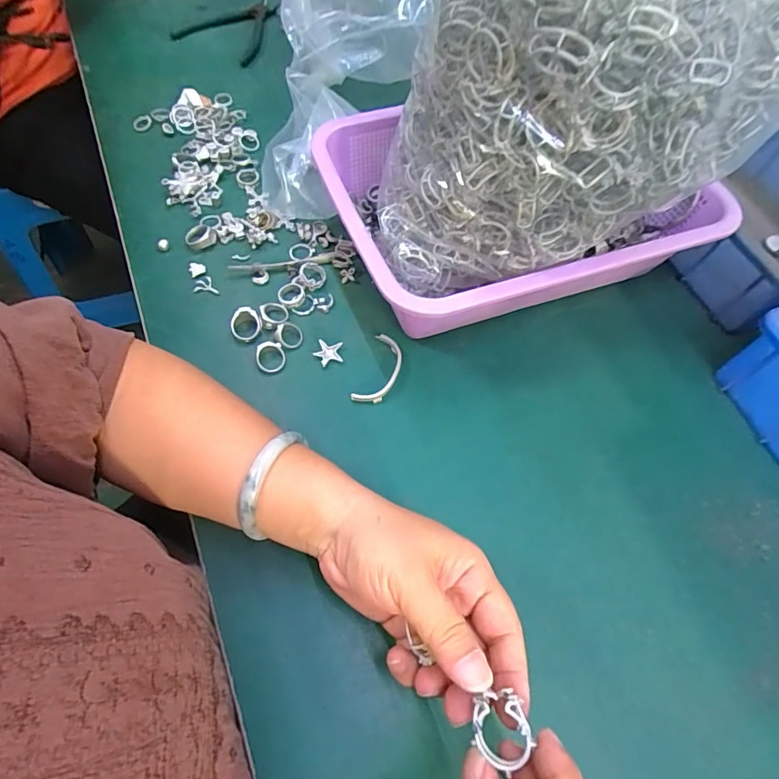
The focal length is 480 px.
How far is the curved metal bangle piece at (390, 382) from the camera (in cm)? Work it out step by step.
Edge pixels: (388, 335), (358, 403)
Physical span ≈ 5.9 cm
Apparent span = √((388 − 358)² + (403 − 335)²) = 74 px
Depth = focal length × physical span / apparent span = 480 × 5.9 / 74 = 38.3 cm
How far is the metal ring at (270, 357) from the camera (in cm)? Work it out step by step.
Edge pixels: (270, 341), (270, 374)
Physical span ≈ 2.7 cm
Apparent span = 374 − 341 = 33 px
Depth = focal length × physical span / apparent span = 480 × 2.7 / 33 = 39.3 cm
